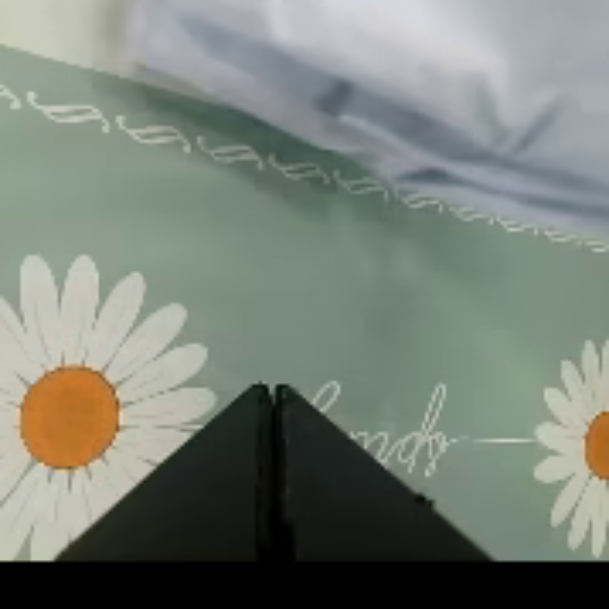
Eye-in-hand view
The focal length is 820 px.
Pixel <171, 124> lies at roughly 32.9 centimeters from the camera.
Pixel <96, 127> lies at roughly 31.1 centimeters from the camera.
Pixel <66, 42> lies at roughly 30.6 centimeters from the camera.
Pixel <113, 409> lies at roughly 30.9 centimeters from the camera.
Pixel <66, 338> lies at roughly 30.0 centimeters from the camera.
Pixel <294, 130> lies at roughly 36.2 centimeters from the camera.
